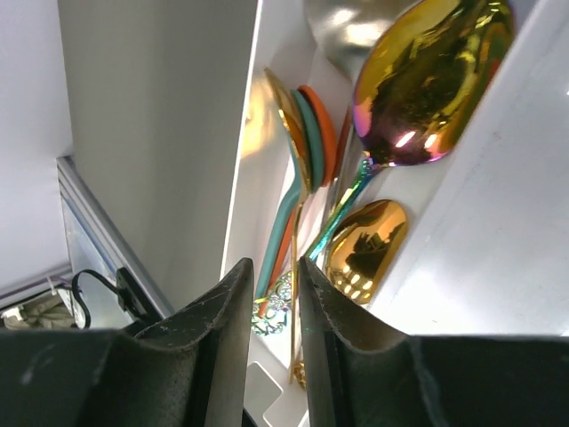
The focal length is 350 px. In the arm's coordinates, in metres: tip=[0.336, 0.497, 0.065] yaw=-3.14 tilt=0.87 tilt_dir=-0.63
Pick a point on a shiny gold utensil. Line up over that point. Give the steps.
Shiny gold utensil: pixel (366, 242)
Spot straight below the gripper: (318, 240)
Error right in the image ≈ 0.024 m
Error up in the image ≈ 0.006 m
Image right, in the arm's axes = (cos(yaw), sin(yaw)) = (cos(-3.14), sin(-3.14)) = (-1.000, -0.002)
Image up, in the arm's axes = (-sin(yaw), cos(yaw)) = (0.002, -1.000)
Move = error right * image right + error up * image up = 0.024 * (-1.000, -0.002) + 0.006 * (0.002, -1.000) = (-0.024, -0.006) m
Goal = tip + move = (0.336, 0.497) + (-0.024, -0.006) = (0.312, 0.491) m
Length of the move = sqrt((-0.024)^2 + (-0.006)^2) = 0.025 m
Lined up before the move (within 0.02 m)? 0.025 >= 0.02, so no
